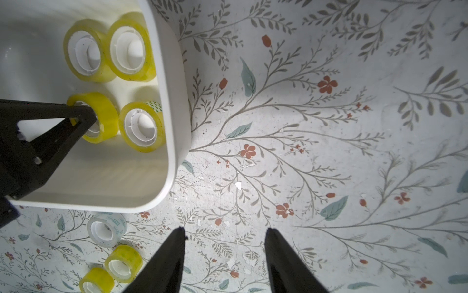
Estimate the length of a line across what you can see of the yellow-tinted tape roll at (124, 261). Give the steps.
True size ≈ 5.1 cm
Edge pixels: (112, 277), (136, 250)
Apparent size = √((136 − 112)² + (277 − 250)²) = 36 px
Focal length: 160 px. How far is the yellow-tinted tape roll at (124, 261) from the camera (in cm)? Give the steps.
Distance = focal length × true size / apparent size = 160 × 5.1 / 36 = 22.7 cm
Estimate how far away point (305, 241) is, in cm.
19.2
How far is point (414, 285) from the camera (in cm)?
18.3
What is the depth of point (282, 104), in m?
0.156
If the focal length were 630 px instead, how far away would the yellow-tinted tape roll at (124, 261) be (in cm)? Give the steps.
Distance = focal length × true size / apparent size = 630 × 5.1 / 36 = 89.2 cm
